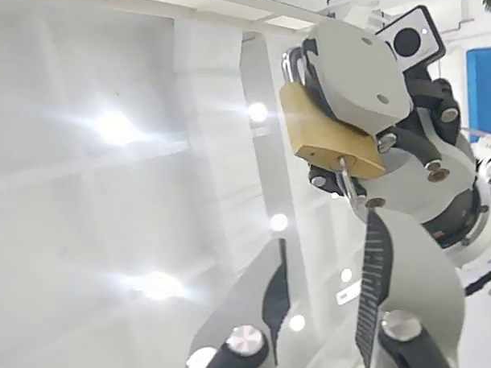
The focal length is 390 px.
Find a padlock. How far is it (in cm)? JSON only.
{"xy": [328, 138], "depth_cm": 14.8}
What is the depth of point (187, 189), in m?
4.16
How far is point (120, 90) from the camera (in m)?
3.62
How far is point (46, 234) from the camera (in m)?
3.21
